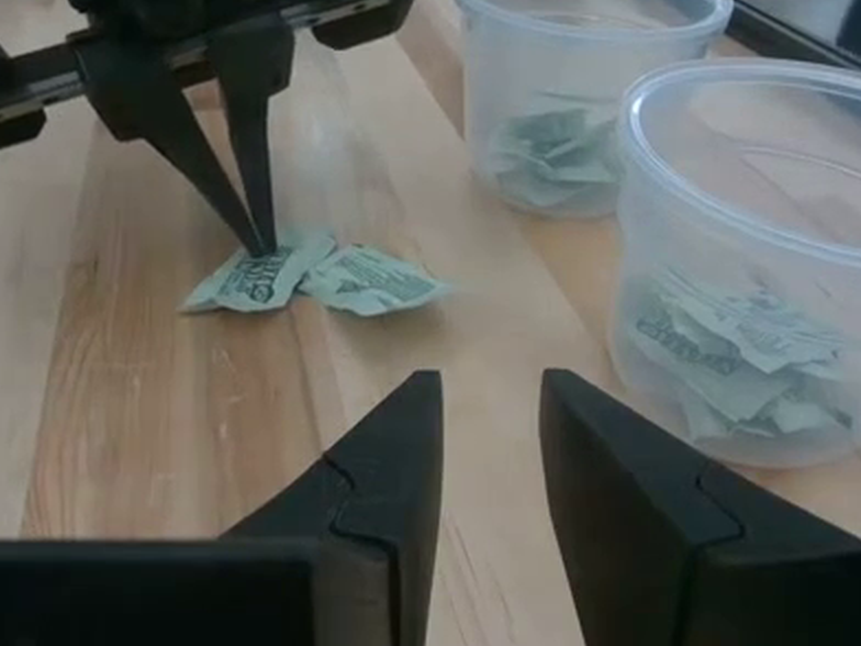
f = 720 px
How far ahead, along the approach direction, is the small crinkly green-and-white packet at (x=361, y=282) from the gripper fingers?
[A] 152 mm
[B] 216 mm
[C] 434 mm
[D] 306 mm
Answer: [A]
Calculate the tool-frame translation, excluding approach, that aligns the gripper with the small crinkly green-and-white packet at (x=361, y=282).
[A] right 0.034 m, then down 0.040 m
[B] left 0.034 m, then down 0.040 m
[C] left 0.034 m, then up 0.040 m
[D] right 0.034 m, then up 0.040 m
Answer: [B]
